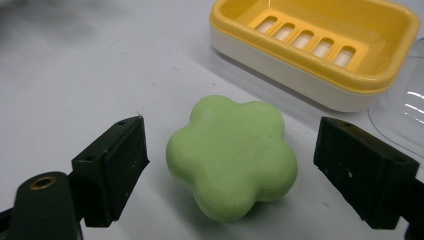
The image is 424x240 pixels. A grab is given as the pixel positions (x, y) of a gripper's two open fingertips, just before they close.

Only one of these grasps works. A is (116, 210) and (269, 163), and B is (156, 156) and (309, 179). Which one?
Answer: B

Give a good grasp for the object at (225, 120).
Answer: [[157, 159], [306, 174]]

